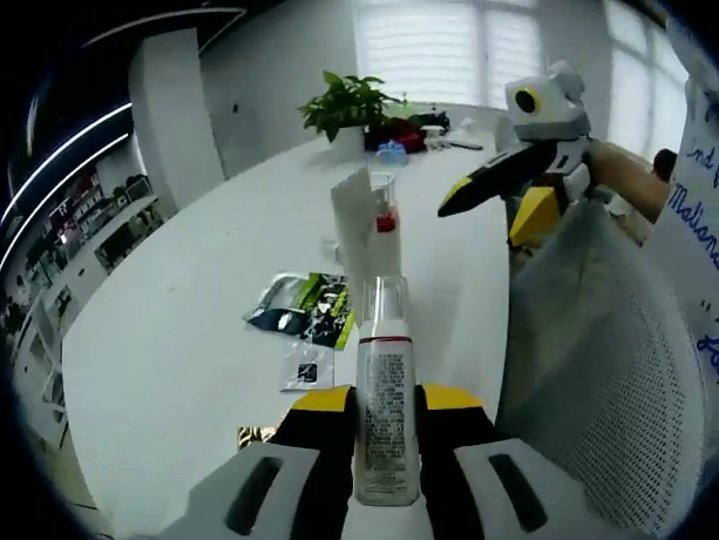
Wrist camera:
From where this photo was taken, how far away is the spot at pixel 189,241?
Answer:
Its depth is about 22.8 inches.
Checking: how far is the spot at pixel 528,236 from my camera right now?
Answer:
Its depth is about 5.6 inches.
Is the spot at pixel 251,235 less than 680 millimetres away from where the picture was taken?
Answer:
yes
